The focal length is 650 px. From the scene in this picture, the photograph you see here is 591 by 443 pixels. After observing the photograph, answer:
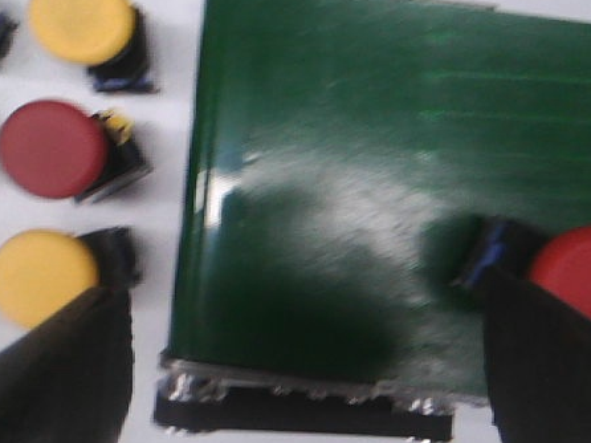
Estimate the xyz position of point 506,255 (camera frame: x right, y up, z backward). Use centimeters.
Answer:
(7.6, -1.2, -23.5)

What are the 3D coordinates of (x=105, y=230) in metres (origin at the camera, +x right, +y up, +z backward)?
(-0.083, -0.004, -0.285)

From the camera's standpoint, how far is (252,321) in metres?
0.24

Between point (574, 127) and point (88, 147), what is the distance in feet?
0.59

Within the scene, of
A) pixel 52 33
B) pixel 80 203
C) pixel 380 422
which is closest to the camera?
pixel 52 33

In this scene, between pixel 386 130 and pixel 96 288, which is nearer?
pixel 96 288

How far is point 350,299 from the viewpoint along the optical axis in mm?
243

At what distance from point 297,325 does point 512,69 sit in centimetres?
12.5

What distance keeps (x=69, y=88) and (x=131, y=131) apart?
36mm

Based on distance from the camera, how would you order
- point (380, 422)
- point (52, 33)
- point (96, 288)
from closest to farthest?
point (96, 288) → point (52, 33) → point (380, 422)

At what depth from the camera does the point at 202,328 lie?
0.24 metres

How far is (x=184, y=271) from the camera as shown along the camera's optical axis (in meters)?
0.24

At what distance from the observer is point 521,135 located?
9.57 inches

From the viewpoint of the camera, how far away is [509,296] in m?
0.11

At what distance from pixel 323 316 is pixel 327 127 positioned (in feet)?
0.23

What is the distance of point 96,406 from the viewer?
102 millimetres

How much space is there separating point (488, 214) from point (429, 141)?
0.115 ft

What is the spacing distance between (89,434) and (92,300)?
2.1 centimetres

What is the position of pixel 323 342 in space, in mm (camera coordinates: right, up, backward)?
(11, -44, -243)

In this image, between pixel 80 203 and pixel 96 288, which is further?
pixel 80 203

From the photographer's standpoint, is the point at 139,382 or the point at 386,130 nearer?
the point at 386,130

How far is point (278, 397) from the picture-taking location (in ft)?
0.83

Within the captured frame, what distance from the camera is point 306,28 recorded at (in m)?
0.24
